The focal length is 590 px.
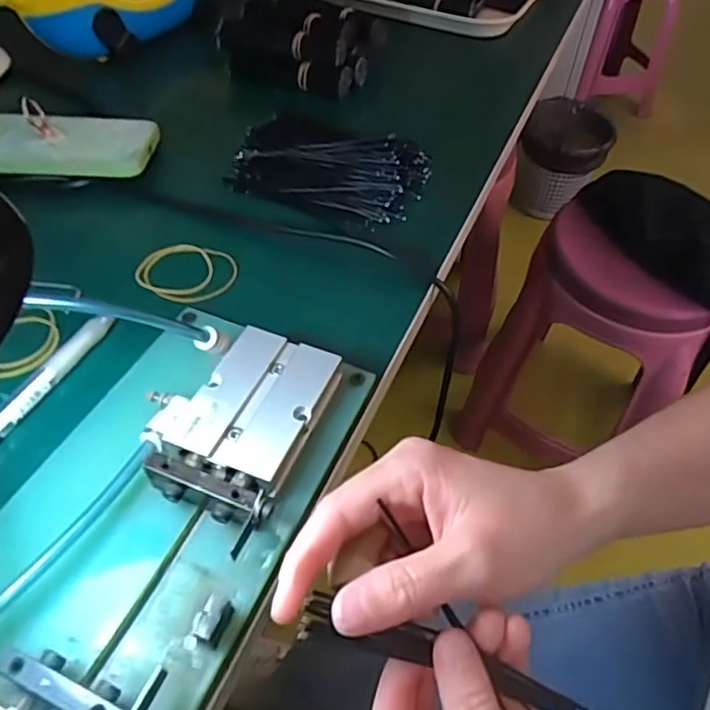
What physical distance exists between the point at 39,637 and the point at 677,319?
2.556 ft

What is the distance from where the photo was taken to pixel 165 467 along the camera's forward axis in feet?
0.864

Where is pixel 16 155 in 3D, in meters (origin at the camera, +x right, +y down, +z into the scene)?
(-0.232, -0.138, 0.415)

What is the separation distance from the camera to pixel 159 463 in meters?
0.264

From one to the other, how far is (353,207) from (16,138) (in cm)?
24.1

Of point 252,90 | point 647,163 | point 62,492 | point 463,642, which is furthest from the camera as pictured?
point 647,163

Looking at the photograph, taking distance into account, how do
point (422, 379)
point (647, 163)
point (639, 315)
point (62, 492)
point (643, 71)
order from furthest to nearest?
point (647, 163) > point (643, 71) > point (422, 379) > point (639, 315) > point (62, 492)

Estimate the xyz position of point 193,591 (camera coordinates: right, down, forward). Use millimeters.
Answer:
(-64, 95, 250)

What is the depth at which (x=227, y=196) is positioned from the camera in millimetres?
431

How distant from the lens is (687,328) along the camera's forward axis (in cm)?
77.2

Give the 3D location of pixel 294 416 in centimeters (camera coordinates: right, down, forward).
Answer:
(-2.7, 2.8, 27.8)

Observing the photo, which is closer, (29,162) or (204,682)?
(204,682)

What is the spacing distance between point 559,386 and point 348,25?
3.052ft

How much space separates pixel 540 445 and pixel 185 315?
0.805 m

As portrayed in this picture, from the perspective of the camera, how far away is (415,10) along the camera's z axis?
0.607m

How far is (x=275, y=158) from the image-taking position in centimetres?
42.8

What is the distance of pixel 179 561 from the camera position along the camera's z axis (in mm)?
257

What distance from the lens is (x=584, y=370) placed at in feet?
4.051

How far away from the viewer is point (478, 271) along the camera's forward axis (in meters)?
1.148

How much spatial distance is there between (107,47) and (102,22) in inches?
0.84

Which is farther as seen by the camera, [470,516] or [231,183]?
[231,183]

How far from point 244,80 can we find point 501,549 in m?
0.481

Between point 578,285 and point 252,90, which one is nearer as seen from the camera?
point 252,90
